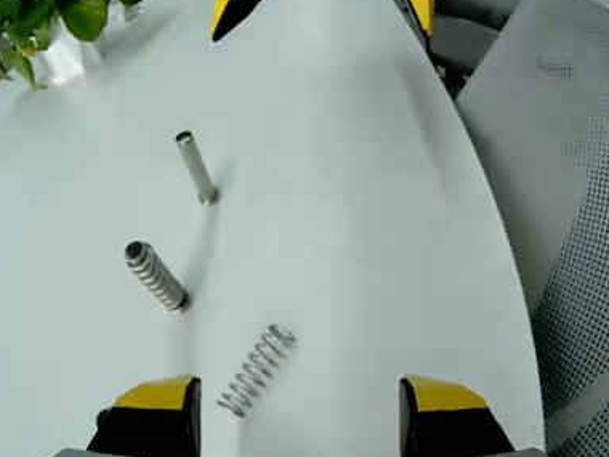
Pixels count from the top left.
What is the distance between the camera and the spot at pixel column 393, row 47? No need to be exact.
approximately 37 cm

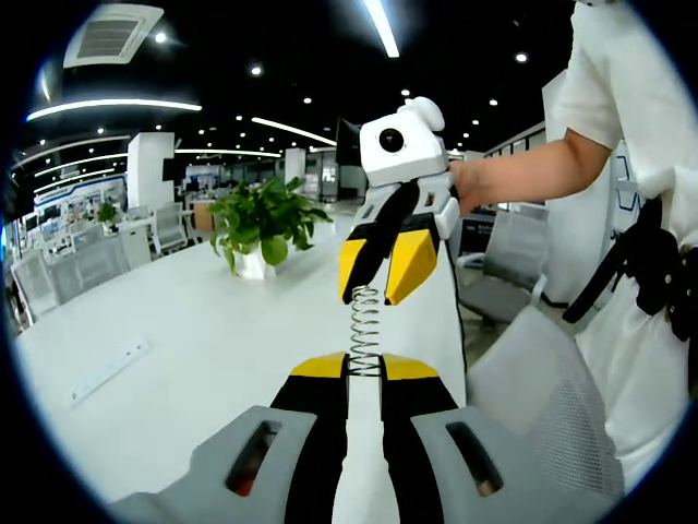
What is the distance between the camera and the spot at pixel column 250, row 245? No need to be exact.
approximately 60 cm

